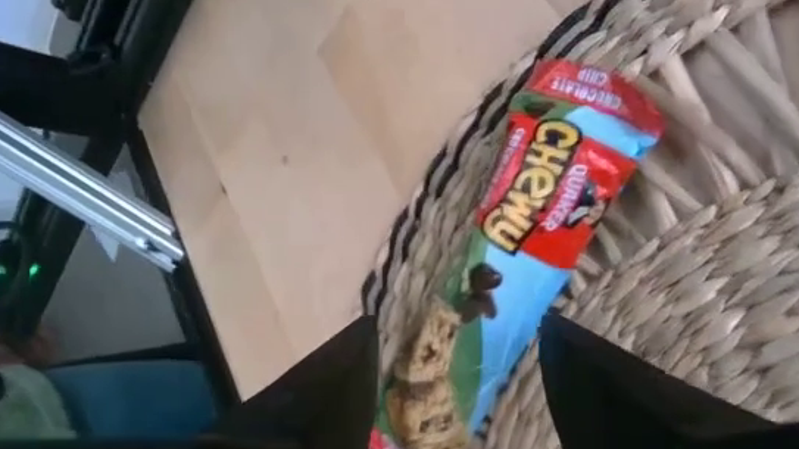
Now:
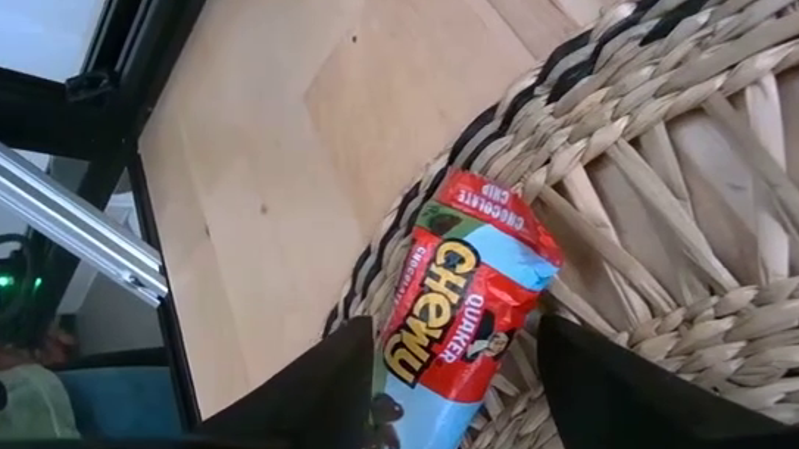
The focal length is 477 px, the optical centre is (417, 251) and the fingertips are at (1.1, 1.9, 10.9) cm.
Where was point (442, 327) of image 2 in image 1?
[545, 197]
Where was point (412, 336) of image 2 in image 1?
[514, 208]
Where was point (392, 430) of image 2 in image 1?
[490, 297]
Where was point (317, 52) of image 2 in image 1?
[328, 10]
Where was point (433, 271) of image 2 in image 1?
[534, 149]
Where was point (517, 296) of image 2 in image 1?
[619, 165]
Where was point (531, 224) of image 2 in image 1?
[633, 99]
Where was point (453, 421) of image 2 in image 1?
[552, 283]
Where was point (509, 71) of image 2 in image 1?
out of view
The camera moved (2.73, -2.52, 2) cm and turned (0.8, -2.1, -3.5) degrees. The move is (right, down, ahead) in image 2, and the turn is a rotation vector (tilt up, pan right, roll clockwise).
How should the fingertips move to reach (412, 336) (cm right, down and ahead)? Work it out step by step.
In image 1: (514, 208)
Lens distortion: small
Corrected for the turn = (514, 208) rotated by (-0.8, 2.1, 3.5) degrees = (534, 221)
Disparity in x = 534 - 412 = 122 px
Pixels from centre = 534 - 417 = 117 px
Depth = (focal length * move right - pixels from centre * move ahead) / disparity = (477 * 2.73 - 117 * 2) / 122 = (1302.21 - 234) / 122 = 1068.21 / 122 = 8.8 cm
Right of the camera = (x - centre x) * depth / focal length = (412 - 417) * 8.8 / 477 = -0.1 cm
Down from the camera = (y - centre y) * depth / focal length = (336 - 251) * 8.8 / 477 = 1.6 cm
From the fingertips = (right, down, depth) - fingertips = (-0.1, 1.6, 8.8) - (1.1, 1.9, 10.9) = (-1.2, -0.3, -2.1) cm
Between the fingers? maybe
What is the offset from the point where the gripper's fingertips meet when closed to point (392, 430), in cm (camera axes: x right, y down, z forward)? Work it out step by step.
In image 1: (490, 297)
Lens distortion: small
Corrected for the turn = (490, 297) rotated by (-0.8, 2.1, 3.5) degrees = (505, 309)
Disparity in y = 309 - 430 = -121 px
Pixels from centre = 309 - 251 = 58 px
Depth = (focal length * move down - pixels from centre * move ahead) / disparity = (477 * (-2.52) - 58 * 2) / (-121) = (-1202.04 - 116) / (-121) = -1318.04 / (-121) = 10.9 cm
Right of the camera = (x - centre x) * depth / focal length = (392 - 417) * 10.9 / 477 = -0.6 cm
Down from the camera = (y - centre y) * depth / focal length = (430 - 251) * 10.9 / 477 = 4.1 cm
From the fingertips = (right, down, depth) - fingertips = (-0.6, 4.1, 10.9) - (1.1, 1.9, 10.9) = (-1.7, 2.2, 0.0) cm
Between the fingers? no
